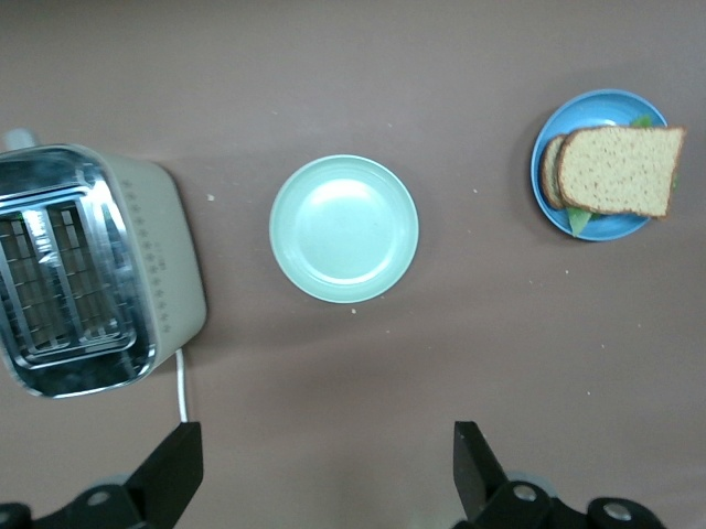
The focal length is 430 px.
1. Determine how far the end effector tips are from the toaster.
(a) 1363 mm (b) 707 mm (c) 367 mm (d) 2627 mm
c
